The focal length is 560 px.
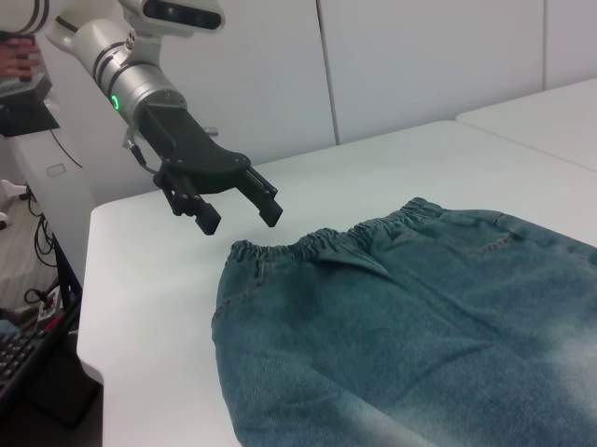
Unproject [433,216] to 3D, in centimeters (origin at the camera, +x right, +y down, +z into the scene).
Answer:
(14.3, -0.9, 62.9)

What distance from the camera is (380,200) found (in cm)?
70.2

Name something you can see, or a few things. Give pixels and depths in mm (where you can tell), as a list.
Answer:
- waistband (317, 244): 599 mm
- keyboard (19, 349)

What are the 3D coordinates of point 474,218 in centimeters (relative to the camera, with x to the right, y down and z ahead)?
(18.3, -0.7, 61.0)

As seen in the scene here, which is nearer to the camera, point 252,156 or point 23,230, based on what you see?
point 252,156

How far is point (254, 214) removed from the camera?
28.77 inches

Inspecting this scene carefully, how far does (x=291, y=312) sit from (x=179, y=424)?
5.49 inches

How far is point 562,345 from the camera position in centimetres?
40.8

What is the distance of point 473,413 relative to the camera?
1.193 feet

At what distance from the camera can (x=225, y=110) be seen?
2.895 feet

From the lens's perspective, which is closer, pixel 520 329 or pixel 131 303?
pixel 520 329

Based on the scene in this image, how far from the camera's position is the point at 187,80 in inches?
33.49

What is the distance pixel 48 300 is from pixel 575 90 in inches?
71.62

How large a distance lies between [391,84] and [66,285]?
1367 mm

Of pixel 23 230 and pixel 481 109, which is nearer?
pixel 481 109

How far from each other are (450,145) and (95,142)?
53.0 centimetres

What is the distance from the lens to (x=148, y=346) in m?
0.50

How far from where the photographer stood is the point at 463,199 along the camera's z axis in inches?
26.08
